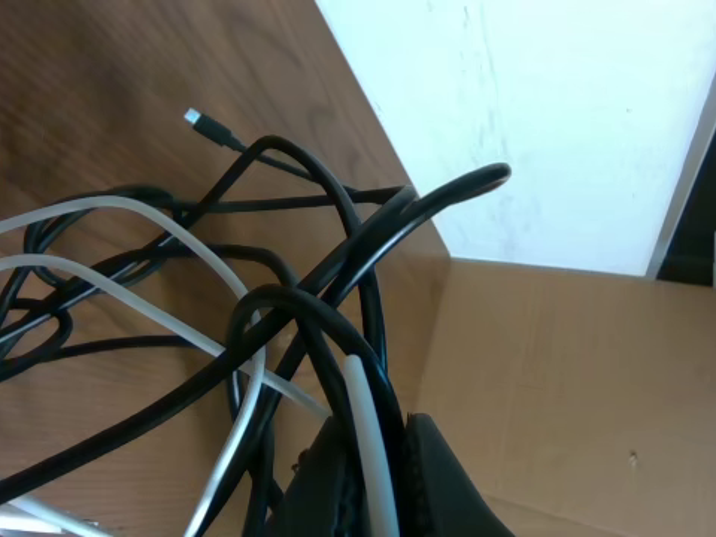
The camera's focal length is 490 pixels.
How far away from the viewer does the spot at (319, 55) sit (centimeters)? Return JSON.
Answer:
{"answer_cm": 47.7}
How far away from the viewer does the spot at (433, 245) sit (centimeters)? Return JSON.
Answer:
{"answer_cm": 87.4}
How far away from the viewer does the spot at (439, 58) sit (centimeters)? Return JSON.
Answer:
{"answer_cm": 51.0}
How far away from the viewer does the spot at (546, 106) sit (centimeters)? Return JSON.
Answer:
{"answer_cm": 52.9}
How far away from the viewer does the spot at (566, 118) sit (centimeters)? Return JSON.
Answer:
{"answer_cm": 53.8}
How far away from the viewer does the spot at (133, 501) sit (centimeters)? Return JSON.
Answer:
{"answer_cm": 35.2}
